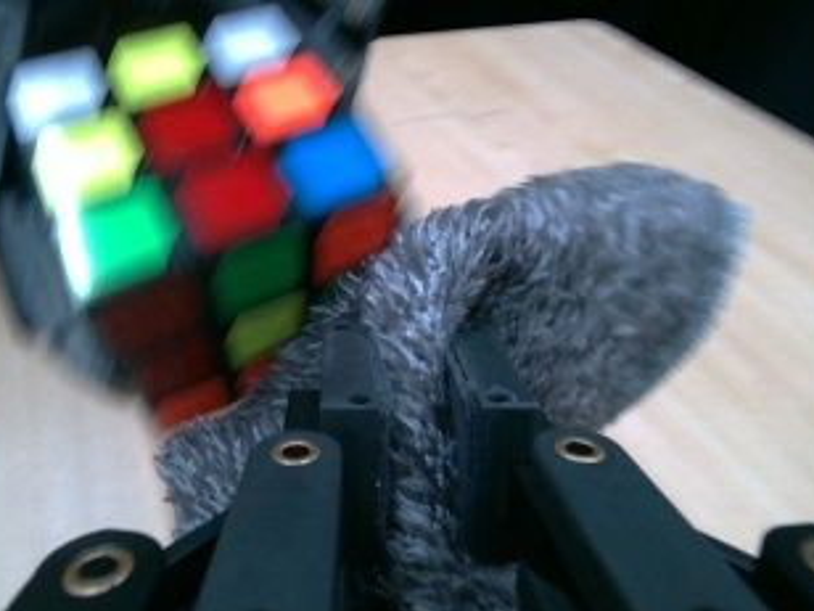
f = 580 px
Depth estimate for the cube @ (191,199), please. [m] About 0.093 m
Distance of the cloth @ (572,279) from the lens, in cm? About 10.1 cm
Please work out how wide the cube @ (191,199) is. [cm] About 1.7 cm
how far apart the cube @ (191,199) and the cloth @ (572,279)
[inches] About 2.6 in
